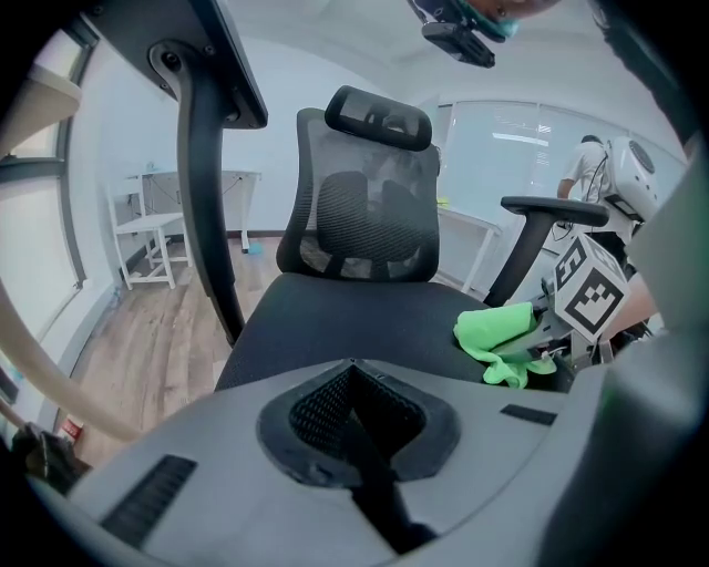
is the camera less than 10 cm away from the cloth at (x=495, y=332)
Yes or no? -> No.
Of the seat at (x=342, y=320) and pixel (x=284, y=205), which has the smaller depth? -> The seat at (x=342, y=320).
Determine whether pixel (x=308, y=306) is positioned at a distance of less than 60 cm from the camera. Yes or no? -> Yes.
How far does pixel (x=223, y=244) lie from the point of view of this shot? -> ~16 cm.
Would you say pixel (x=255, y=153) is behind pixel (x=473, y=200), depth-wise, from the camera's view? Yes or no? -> No.
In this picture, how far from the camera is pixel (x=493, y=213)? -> ~149 cm.
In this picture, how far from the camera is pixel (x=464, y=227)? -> ~171 cm.
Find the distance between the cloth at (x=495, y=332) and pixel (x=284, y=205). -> ~225 cm.
